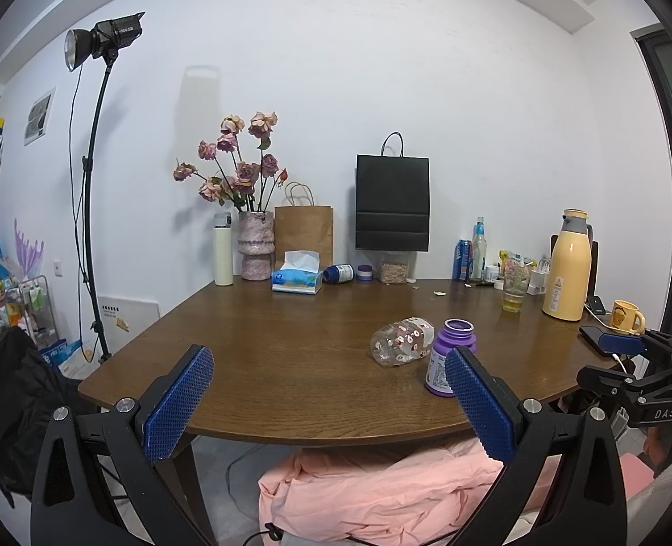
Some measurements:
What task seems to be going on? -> The robot seems to be about to handle the containers on the table, though the exact task isn't clear.
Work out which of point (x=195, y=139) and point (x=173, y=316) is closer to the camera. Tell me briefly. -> Point (x=173, y=316).
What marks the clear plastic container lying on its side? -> It has a pattern of small reddish and white markings.
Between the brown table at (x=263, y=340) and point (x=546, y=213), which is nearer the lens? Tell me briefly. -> The brown table at (x=263, y=340) is closer to the camera.
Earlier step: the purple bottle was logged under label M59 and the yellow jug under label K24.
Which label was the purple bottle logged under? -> M59
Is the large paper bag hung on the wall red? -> No, the bag against the wall is black.
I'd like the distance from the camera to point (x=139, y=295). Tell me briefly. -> I'd estimate 1040mm.
